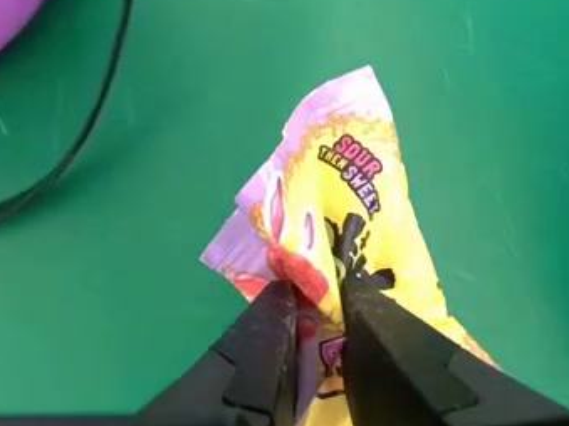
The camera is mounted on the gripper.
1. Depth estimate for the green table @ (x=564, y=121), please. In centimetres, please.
Estimated at 21.9 cm.
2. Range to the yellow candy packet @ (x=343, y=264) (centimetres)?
The depth is 10.8 cm.
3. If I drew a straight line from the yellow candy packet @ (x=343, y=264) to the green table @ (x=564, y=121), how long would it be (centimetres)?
roughly 15.6 cm
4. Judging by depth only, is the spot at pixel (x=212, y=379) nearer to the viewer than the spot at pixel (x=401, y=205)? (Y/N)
Y
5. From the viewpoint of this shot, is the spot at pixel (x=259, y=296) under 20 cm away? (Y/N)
Y
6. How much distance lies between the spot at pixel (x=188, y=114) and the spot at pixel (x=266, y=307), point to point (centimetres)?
About 14.1 cm.
